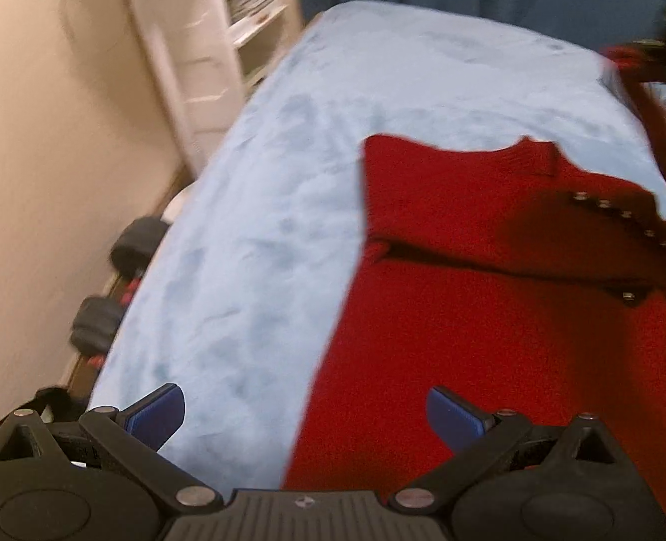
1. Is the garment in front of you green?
No, it's red.
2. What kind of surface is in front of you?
It looks like a bed with a soft light blue cover on it.
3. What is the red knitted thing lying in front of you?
It is a red knit garment, such as a sweater or cardigan, partly folded over.
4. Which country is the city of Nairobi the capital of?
Kenya
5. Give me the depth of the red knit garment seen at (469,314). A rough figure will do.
The red knit garment seen at (469,314) sits about 31 centimeters away.
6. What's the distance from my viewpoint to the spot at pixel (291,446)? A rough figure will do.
Depth: 25 centimeters.
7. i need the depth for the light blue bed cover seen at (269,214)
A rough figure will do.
About 40 centimeters.
